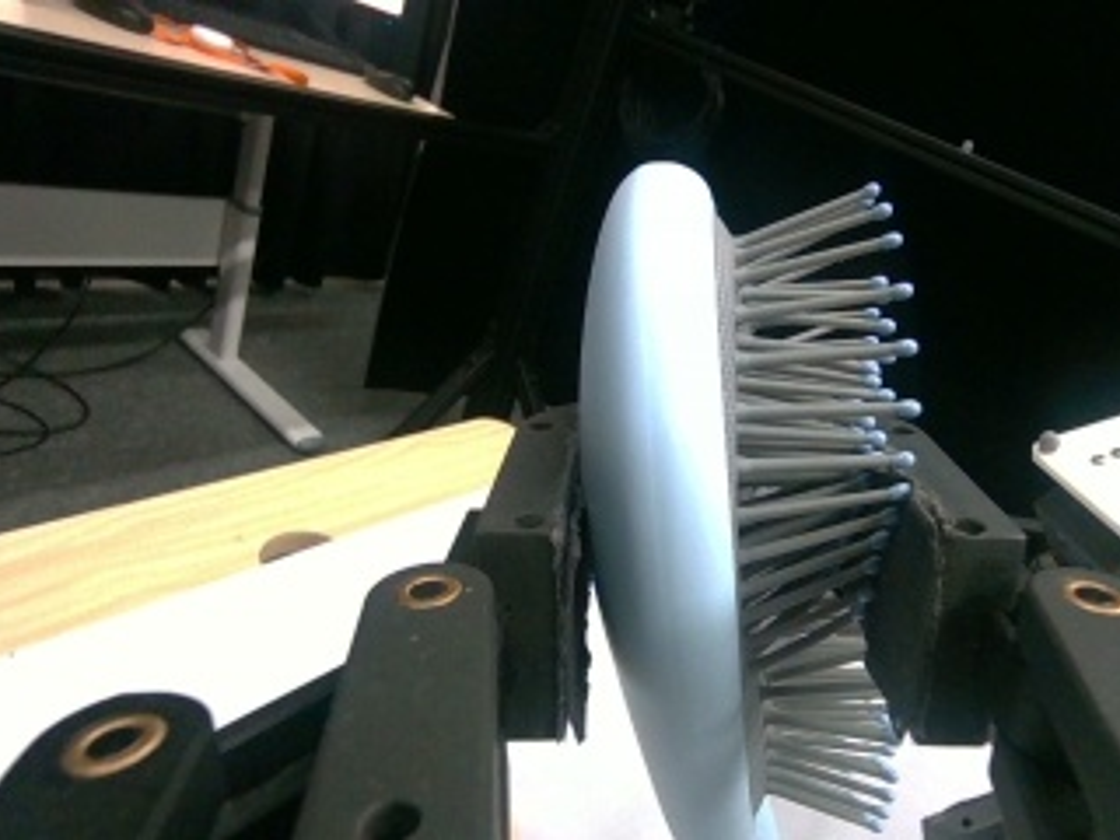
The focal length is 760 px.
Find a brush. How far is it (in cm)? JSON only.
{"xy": [715, 670], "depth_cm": 8.1}
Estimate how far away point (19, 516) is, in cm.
117.6
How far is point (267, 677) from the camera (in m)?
0.348
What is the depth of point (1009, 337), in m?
1.137
